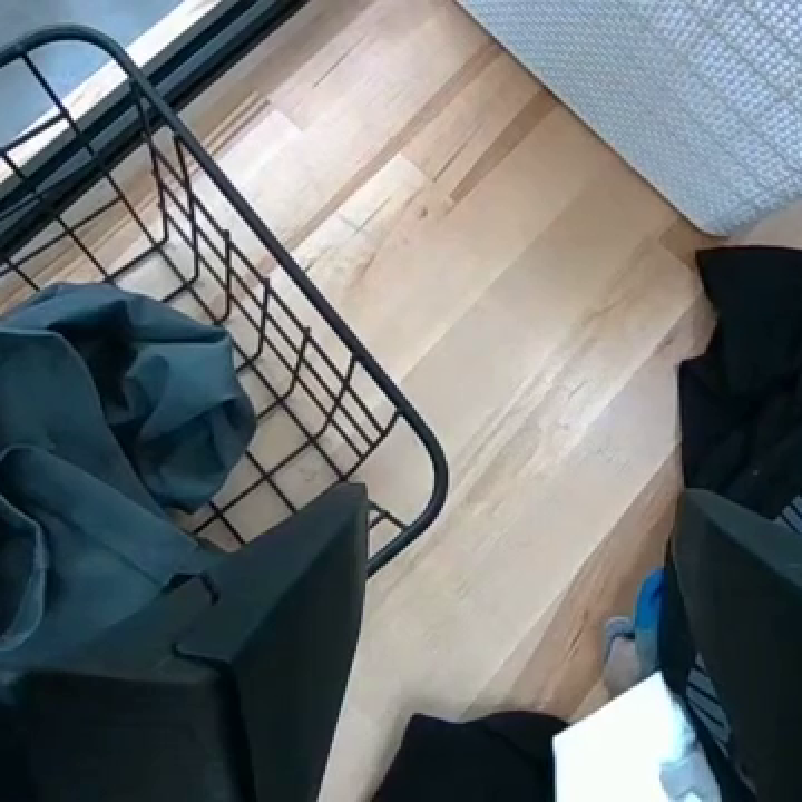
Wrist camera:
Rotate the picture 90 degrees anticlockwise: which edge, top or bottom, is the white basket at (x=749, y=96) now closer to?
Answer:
top
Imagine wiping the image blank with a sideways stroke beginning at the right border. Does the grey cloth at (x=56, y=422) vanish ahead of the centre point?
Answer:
no
